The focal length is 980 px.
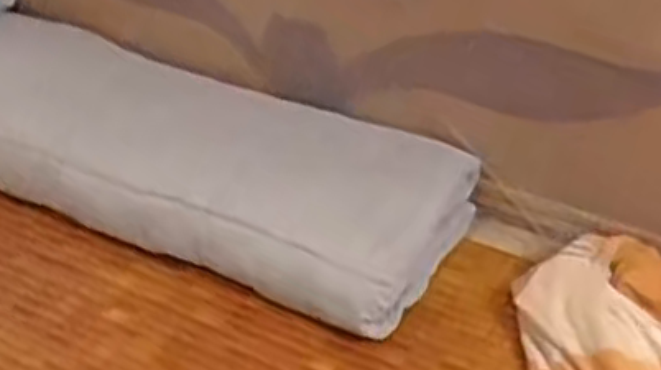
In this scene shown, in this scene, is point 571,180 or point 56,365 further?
point 571,180

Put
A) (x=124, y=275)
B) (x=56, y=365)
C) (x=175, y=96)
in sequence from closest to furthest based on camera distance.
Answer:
(x=56, y=365), (x=124, y=275), (x=175, y=96)

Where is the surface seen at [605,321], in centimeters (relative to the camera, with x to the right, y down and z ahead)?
(36.2, 18.0, 129.5)

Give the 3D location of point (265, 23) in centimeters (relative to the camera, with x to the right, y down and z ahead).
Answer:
(-11.4, -28.3, 173.5)

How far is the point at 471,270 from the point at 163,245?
47.2 centimetres

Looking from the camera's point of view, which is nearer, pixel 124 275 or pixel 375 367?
pixel 375 367

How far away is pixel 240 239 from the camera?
1424 millimetres

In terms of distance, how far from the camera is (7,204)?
63.68 inches

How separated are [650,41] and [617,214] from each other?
0.867 ft

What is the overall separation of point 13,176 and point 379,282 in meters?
0.688

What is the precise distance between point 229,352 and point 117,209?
0.293 meters

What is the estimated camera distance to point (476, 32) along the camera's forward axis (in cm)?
148.6

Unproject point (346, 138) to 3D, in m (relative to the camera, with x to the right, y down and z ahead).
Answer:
(0.025, -0.075, 1.603)

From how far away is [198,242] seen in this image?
144.6 centimetres

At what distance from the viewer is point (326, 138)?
161.3 cm

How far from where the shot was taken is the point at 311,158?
5.363 ft

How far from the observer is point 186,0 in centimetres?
176.6

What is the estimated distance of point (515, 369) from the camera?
4.324ft

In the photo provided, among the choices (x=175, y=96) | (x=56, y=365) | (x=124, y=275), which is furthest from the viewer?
(x=175, y=96)

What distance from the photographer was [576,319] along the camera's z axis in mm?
1304

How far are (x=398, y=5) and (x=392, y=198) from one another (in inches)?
12.23

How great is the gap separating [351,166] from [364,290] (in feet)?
1.039

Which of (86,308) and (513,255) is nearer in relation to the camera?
(86,308)
